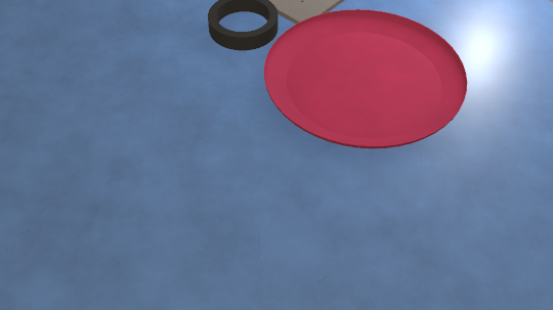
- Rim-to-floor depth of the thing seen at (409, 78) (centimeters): 1.8 centimetres
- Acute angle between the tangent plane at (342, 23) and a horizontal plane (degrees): 24 degrees
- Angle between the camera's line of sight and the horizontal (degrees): 49 degrees
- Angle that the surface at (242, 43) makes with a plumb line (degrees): 0 degrees
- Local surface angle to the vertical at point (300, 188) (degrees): 90 degrees
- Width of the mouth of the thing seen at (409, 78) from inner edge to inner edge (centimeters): 26.0 centimetres
